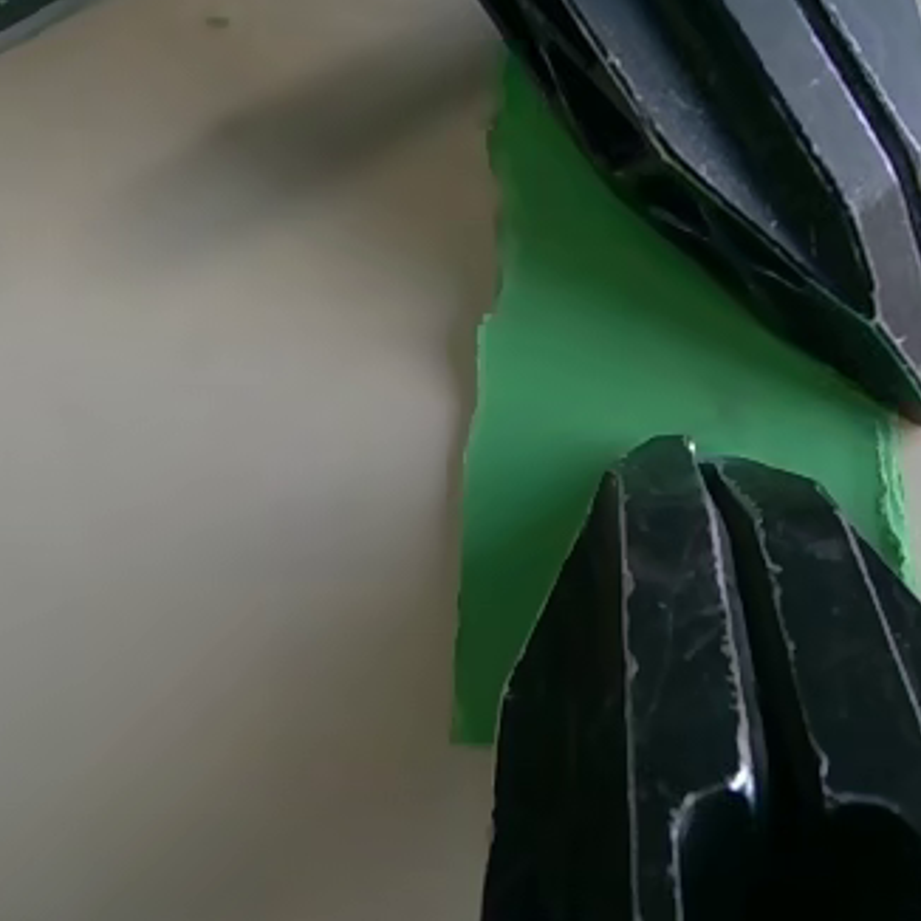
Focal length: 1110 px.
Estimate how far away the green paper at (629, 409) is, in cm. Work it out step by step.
Actual span ≈ 4.1 cm
Endpoints: (479, 402), (891, 422)
Apparent span = √((891 − 479)² + (422 − 402)²) = 412 px
Depth = focal length × actual span / apparent span = 1110 × 4.1 / 412 = 11.0 cm
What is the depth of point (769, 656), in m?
0.066
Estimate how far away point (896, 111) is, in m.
0.099
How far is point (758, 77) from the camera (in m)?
0.094
